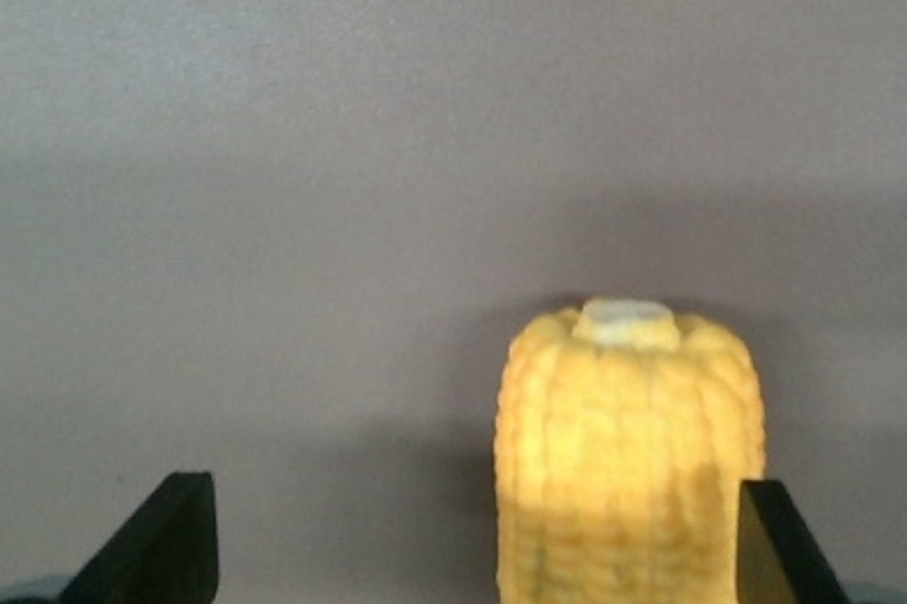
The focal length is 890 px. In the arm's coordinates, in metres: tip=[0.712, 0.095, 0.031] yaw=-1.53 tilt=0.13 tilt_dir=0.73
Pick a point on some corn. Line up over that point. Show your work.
Corn: pixel (630, 508)
Going straight down, the gripper lands at: (485, 496)
Offset right in the picture ≈ 0.026 m
Offset up in the picture ≈ 0.003 m
Picture right, in the arm's axes = (cos(yaw), sin(yaw)) = (cos(-1.53), sin(-1.53)) = (0.041, -0.999)
Picture up, in the arm's axes = (-sin(yaw), cos(yaw)) = (0.999, 0.041)
Move = offset right × picture right + offset up × picture up = 0.026 × (0.041, -0.999) + 0.003 × (0.999, 0.041) = (0.004, -0.026) m
New position = tip + move = (0.712, 0.095) + (0.004, -0.026) = (0.716, 0.069) m
Length of the move = √(0.004² + (-0.026)²) = 0.026 m
Already lined up (within 0.02 m)? 0.026 ≥ 0.02, so no
